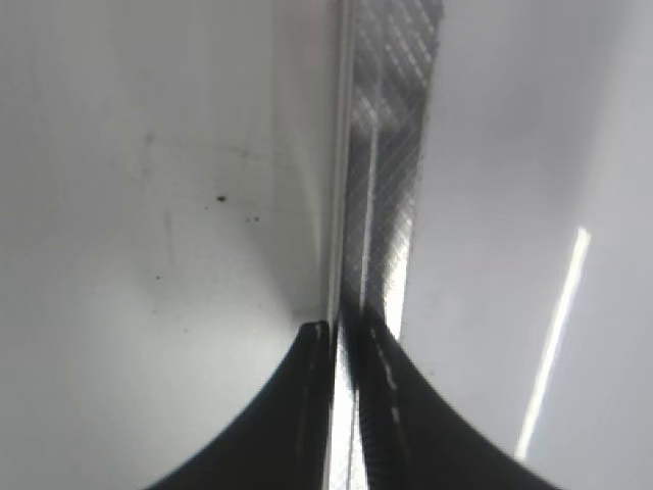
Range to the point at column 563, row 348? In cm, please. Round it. 13 cm.
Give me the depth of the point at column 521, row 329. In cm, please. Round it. 12 cm.
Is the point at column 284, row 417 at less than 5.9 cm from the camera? No.
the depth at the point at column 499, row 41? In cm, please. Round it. 9 cm.
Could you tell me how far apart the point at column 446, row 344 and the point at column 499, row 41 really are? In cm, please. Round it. 7 cm.
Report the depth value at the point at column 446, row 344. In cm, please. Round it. 12 cm.
